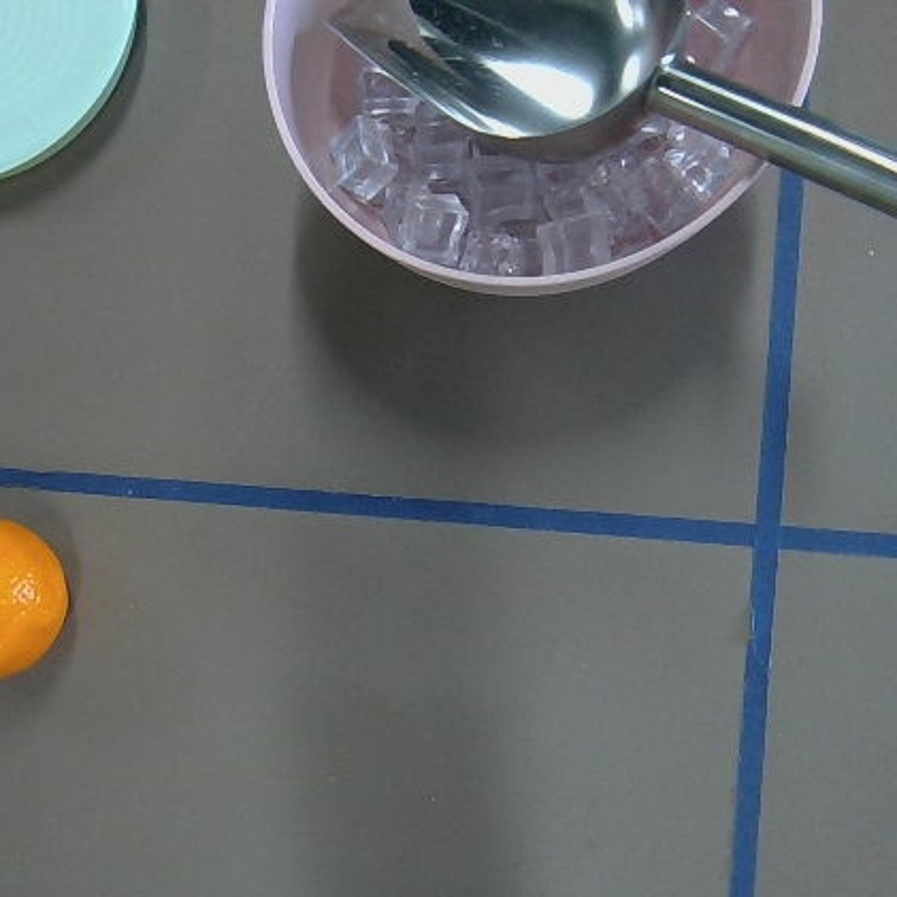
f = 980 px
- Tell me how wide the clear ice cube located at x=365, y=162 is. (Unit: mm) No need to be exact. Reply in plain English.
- The clear ice cube located at x=365, y=162: about 30 mm.
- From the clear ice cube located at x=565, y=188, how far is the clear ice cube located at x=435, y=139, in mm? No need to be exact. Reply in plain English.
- approx 60 mm
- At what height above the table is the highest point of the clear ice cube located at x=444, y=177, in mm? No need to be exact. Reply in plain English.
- Its top is 51 mm up.
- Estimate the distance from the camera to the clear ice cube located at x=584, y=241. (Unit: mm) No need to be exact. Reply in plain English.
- Roughly 382 mm from the viewpoint.
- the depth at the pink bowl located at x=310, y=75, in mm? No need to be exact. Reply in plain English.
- Estimated at 406 mm.
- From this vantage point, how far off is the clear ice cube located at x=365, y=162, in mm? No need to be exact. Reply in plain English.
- About 402 mm.
